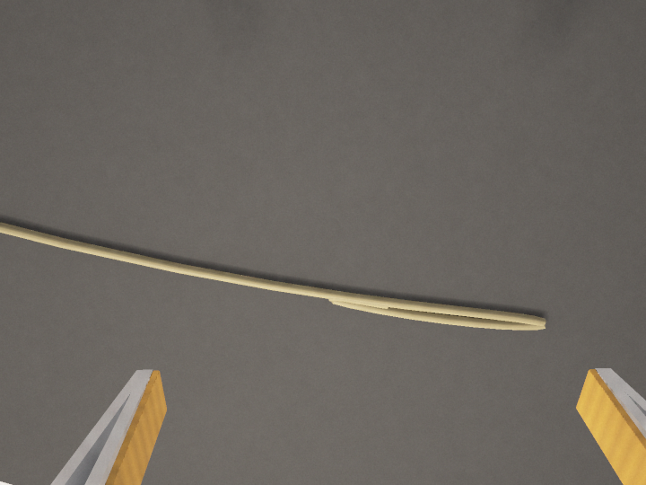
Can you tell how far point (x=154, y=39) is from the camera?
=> I'd say 13.3 centimeters.
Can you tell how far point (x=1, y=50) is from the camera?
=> I'd say 13.5 centimeters.
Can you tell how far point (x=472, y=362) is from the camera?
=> I'd say 18.5 centimeters.
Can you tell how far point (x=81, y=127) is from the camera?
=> I'd say 14.5 centimeters.
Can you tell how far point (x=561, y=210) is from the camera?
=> I'd say 15.5 centimeters.
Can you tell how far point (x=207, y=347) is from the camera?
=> I'd say 18.3 centimeters.
